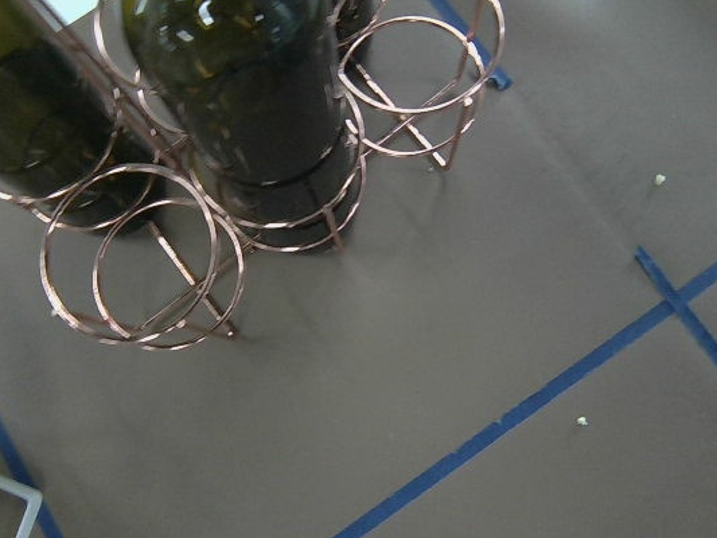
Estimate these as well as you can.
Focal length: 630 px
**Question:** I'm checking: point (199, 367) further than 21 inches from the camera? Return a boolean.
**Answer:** false

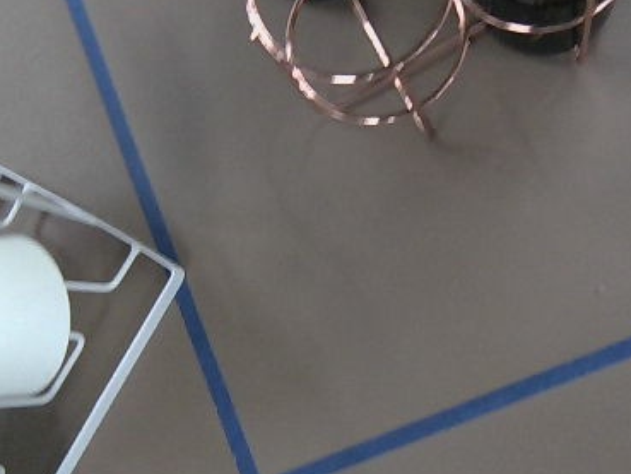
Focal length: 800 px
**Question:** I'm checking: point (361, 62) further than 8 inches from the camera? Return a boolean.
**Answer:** true

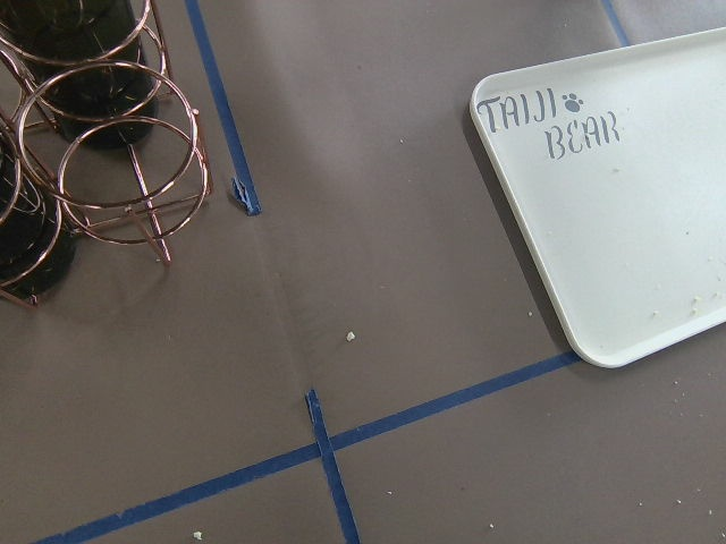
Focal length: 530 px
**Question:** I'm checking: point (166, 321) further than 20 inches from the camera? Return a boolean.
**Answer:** false

